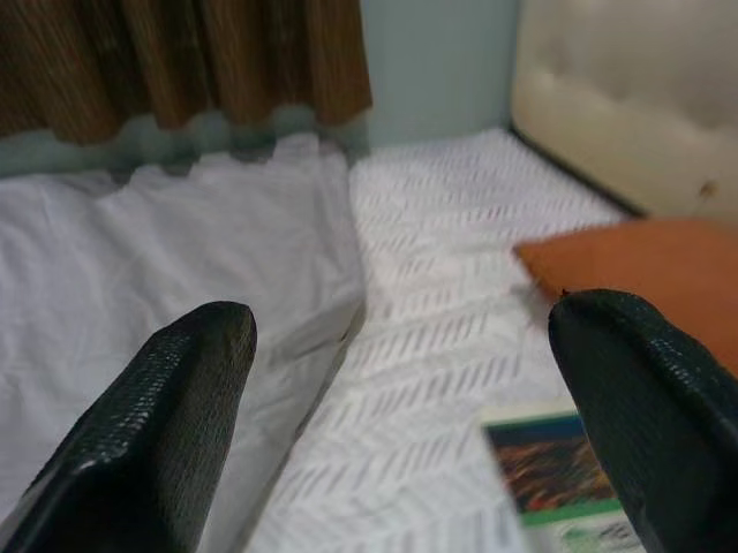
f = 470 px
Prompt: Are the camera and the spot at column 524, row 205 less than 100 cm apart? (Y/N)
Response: Y

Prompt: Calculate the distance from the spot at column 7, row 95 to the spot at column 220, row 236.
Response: 47.1 cm

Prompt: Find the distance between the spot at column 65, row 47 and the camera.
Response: 66.4 cm

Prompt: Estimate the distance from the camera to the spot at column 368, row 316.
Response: 56.7 cm

